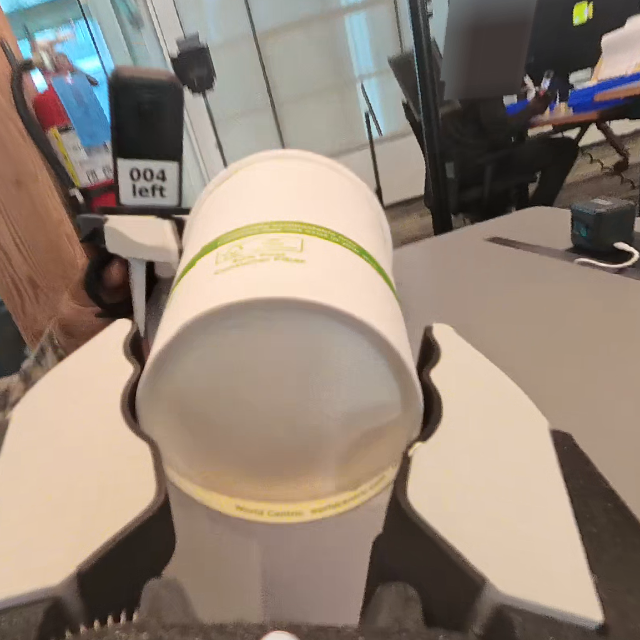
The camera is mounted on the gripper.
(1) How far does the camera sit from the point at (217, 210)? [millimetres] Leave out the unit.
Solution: 133
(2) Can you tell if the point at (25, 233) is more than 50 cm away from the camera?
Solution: yes
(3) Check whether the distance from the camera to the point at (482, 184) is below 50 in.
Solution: no
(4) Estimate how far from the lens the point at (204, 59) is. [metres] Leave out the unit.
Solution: 3.275
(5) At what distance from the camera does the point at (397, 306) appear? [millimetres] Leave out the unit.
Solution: 109
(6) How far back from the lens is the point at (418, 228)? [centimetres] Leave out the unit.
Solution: 431.1
